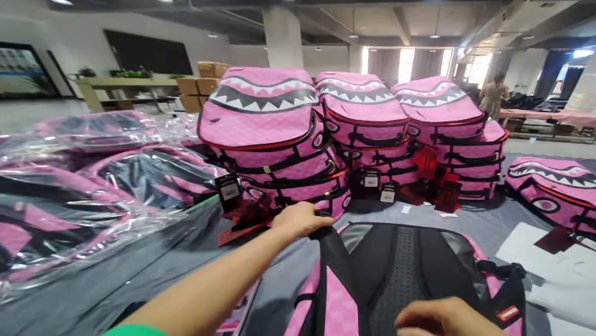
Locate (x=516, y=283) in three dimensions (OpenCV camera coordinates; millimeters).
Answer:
(386, 282, 343)

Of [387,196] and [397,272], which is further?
[387,196]

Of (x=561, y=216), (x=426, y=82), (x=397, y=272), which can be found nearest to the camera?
(x=397, y=272)

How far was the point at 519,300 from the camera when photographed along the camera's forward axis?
309 mm

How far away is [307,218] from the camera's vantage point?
1.321ft

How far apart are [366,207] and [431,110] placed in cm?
56.1

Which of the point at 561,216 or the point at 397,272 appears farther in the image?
the point at 561,216

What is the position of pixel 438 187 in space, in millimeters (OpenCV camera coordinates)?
(525, 99, 813)

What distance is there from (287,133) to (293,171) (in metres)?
0.145

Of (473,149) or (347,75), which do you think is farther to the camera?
(347,75)

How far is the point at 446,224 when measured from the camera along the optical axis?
682 mm

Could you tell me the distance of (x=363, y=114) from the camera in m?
0.764

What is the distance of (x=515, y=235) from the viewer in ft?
1.930

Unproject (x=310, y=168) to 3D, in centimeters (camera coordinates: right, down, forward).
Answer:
(4.0, 0.2, 73.3)

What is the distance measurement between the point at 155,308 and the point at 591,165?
80.75 inches

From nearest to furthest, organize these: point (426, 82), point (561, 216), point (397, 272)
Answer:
point (397, 272)
point (561, 216)
point (426, 82)

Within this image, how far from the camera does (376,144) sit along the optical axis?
0.805 m

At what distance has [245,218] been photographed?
832 mm

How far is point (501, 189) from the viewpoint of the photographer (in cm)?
83.3

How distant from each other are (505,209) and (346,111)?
763 mm

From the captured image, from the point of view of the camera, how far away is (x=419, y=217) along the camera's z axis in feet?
2.427

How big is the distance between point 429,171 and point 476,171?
7.15 inches

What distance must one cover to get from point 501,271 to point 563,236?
0.464 meters
